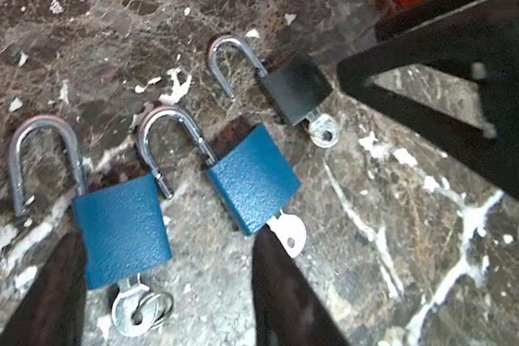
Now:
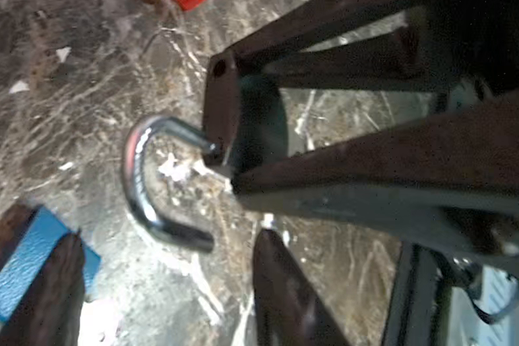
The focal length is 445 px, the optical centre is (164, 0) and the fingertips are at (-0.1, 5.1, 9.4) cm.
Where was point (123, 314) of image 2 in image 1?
[310, 239]
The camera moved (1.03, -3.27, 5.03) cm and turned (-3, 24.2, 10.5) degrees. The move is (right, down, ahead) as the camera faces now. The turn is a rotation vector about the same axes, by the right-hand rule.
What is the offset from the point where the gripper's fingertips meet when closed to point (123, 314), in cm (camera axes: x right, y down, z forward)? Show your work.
Match in image 1: (310, 239)
Lens distortion: small
Corrected for the turn = (310, 239) rotated by (3, -24.2, -10.5) degrees = (152, 185)
Disparity in y = 185 − 314 = -129 px
Pixels from centre = 185 − 0 = 185 px
Depth = (focal length × move down − pixels from centre × move ahead) / disparity = (445 × (-3.27) − 185 × 5.03) / (-129) = (-1455.15 − 930.55) / (-129) = -2385.7 / (-129) = 18.5 cm
Right of the camera ≈ -1.7 cm
Down from the camera ≈ 12.2 cm
Offset = (right, down, depth) − fingertips = (-1.7, 12.2, 18.5) − (-0.1, 5.1, 9.4) = (-1.6, 7.1, 9.1) cm
Between the fingers? no
